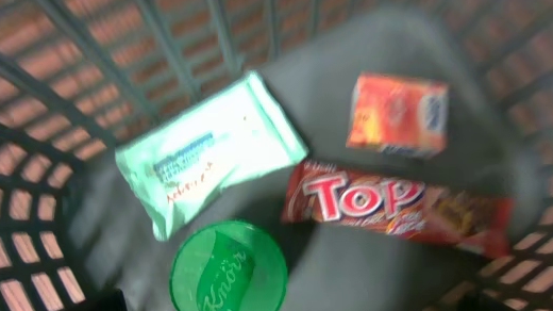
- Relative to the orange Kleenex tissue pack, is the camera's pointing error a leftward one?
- yes
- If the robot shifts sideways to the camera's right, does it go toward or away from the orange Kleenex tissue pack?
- toward
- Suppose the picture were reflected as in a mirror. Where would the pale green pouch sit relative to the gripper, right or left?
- right
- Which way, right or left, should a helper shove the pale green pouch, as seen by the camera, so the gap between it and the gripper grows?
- left
